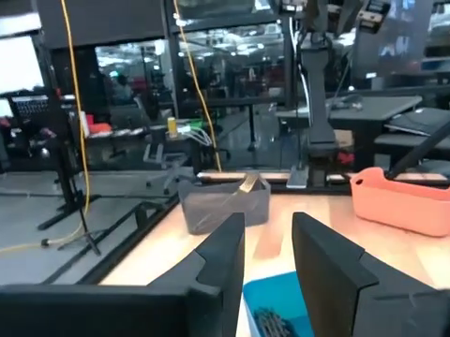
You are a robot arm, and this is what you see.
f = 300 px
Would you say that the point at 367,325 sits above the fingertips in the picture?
No.
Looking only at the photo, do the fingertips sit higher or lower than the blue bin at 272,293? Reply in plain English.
In the photo, the fingertips appear higher than the blue bin at 272,293.
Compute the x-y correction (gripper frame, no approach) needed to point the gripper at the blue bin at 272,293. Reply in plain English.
Aligning the claw with the blue bin at 272,293 in the tool frame takes 3.2 cm to the right and 22.5 cm down.
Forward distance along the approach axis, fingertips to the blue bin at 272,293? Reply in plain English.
Projected onto the approach axis, the distance from the fingertips to the blue bin at 272,293 comes to 21.6 cm.
